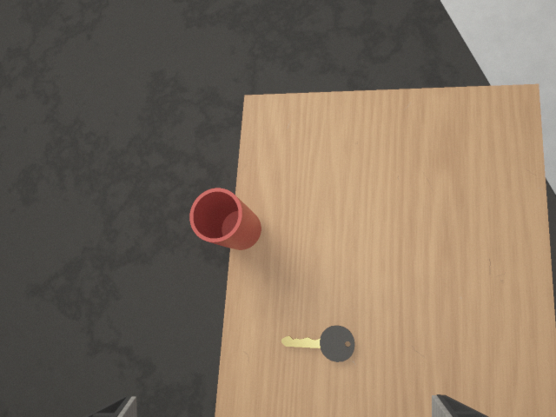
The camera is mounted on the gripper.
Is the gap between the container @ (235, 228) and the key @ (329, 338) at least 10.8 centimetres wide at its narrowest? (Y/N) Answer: N.
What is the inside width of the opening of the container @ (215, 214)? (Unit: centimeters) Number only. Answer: 3.3
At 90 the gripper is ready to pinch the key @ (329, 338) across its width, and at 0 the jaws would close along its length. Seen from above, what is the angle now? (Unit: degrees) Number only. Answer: 7
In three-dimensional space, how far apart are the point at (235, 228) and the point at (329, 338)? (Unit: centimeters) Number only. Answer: 10.9
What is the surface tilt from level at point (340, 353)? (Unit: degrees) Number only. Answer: 0
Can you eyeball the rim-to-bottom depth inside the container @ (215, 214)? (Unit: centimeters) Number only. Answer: 5.5
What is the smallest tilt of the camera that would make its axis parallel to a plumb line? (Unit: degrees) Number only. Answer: 17
